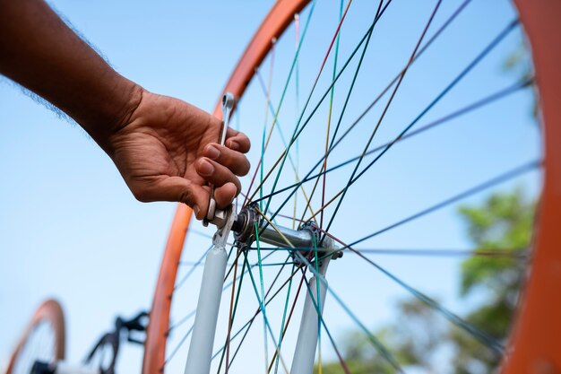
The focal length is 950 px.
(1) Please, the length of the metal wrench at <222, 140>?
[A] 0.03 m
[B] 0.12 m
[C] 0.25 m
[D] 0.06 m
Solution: B
